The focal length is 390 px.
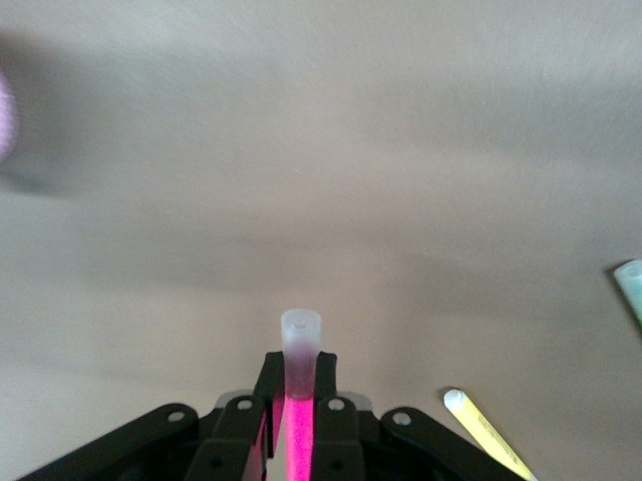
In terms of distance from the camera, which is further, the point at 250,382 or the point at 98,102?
the point at 250,382

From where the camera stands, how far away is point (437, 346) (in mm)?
256

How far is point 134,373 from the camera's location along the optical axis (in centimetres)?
30.1

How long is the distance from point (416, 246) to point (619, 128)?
114mm

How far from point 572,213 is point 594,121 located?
0.048m

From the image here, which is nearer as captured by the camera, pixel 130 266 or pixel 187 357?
pixel 130 266

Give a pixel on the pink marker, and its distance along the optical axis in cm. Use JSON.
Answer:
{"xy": [298, 402], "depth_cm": 15.7}

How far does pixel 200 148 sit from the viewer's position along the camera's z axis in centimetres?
22.0

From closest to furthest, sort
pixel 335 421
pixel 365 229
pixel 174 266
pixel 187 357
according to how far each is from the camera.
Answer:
pixel 335 421, pixel 365 229, pixel 174 266, pixel 187 357

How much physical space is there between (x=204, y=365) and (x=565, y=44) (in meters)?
0.292

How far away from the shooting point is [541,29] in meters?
0.176

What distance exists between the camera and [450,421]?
281mm

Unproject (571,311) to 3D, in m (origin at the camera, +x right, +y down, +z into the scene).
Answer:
(0.149, 0.040, 0.233)

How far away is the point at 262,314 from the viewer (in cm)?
26.2

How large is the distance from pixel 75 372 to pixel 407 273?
0.896 feet

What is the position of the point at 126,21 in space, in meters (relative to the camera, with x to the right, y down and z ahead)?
(-0.100, -0.114, 0.196)

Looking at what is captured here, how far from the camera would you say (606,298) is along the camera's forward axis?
0.744 ft

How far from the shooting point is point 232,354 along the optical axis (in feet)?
0.920
